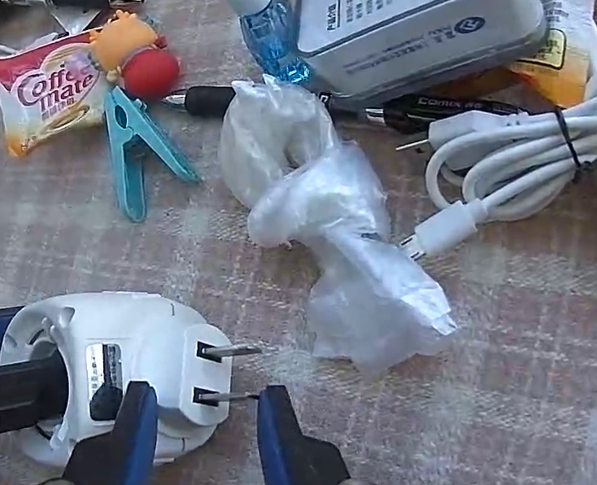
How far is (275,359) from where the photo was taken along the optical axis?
0.148 meters

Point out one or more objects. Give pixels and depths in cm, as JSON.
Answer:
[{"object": "crumpled plastic bag", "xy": [333, 221], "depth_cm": 12.5}, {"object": "plug prongs", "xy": [218, 398], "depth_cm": 12.5}]

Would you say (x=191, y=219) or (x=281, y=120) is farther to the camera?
(x=191, y=219)

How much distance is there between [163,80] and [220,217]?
0.194ft

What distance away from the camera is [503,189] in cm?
11.8

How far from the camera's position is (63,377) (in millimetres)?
117

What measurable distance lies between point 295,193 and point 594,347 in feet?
0.302

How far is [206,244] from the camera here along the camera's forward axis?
0.164m

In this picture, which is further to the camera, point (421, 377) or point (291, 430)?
point (421, 377)

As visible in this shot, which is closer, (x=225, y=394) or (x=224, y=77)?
(x=225, y=394)

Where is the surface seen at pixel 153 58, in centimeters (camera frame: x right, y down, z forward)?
(-5.2, -7.0, 17.5)

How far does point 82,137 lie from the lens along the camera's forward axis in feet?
0.645

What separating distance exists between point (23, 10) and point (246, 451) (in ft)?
0.874

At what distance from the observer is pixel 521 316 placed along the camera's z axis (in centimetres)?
12.7

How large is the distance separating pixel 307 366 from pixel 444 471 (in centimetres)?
5.1

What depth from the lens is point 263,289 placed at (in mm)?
154

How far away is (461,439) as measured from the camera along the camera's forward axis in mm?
125

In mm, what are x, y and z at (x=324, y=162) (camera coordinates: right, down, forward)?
(7, -20, 126)
